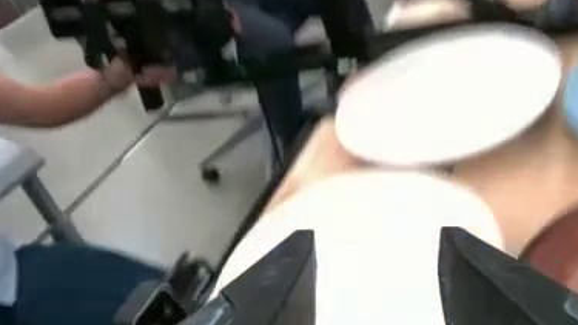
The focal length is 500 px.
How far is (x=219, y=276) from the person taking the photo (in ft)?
1.427

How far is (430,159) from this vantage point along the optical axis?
0.469m

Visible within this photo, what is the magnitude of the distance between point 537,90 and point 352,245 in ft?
0.826

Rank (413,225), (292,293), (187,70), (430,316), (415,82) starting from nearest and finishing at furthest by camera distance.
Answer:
(292,293), (430,316), (413,225), (415,82), (187,70)

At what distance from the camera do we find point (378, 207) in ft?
1.477

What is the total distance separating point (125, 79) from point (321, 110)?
28.4cm

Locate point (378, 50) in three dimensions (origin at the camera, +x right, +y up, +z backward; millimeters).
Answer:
(119, 148, -654)

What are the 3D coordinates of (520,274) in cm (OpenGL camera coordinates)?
(3.8, -1.8, -7.8)

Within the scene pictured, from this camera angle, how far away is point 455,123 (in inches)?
19.90

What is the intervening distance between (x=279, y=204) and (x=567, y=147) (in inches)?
10.78

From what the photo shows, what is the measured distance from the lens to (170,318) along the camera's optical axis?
0.411m

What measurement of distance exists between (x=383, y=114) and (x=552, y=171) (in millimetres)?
209

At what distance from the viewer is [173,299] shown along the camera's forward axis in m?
0.417

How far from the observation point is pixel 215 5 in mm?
740

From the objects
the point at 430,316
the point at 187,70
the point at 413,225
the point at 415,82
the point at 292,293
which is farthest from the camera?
the point at 187,70

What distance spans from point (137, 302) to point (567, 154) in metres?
0.381

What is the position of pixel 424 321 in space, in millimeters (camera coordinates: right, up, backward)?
(97, -113, -346)

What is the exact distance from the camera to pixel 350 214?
45.7 cm

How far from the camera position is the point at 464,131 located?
489 mm

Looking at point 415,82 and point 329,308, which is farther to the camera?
point 415,82

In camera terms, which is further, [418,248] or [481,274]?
[418,248]

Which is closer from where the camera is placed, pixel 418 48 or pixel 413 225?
pixel 413 225

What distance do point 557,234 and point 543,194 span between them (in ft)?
0.215
